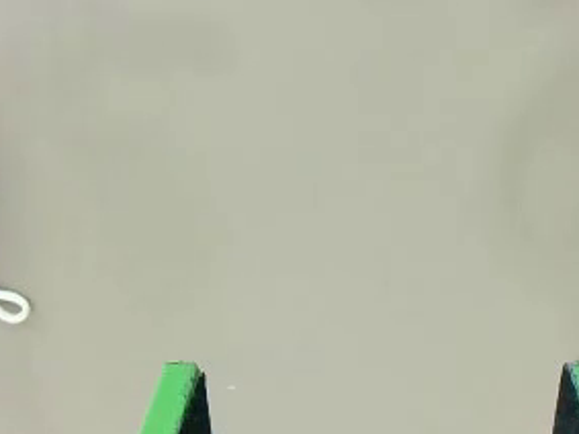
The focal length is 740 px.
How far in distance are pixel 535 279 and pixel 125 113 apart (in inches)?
10.49

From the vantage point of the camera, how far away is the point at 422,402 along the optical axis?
42.8 centimetres

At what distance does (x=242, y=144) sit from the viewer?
438mm

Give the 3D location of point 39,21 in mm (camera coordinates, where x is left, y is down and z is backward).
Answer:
(168, -128, -464)

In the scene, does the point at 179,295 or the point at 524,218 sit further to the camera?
the point at 179,295

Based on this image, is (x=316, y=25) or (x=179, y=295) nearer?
(x=316, y=25)

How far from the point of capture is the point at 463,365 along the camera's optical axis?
41.9 centimetres

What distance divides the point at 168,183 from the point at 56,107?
0.094m

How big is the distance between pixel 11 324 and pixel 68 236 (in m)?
0.082

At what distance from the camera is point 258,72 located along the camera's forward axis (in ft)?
1.414

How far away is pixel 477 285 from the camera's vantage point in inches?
16.25

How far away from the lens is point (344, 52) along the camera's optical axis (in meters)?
0.418

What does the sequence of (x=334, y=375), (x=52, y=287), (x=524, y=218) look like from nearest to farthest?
1. (x=524, y=218)
2. (x=334, y=375)
3. (x=52, y=287)

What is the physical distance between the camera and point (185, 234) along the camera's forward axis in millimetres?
453

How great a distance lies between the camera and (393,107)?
414mm

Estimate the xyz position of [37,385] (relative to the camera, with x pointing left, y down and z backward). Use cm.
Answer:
(17.8, 11.8, -49.3)

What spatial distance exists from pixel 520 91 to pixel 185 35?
20.2 cm

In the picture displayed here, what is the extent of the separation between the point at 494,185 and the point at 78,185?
25.9 centimetres

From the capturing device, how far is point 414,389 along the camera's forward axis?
42.8cm

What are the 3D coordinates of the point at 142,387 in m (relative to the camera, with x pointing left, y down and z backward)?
(0.098, 0.112, -0.472)

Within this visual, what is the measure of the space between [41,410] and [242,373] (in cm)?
15.7

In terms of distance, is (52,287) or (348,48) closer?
(348,48)

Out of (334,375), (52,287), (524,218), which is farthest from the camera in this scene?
(52,287)
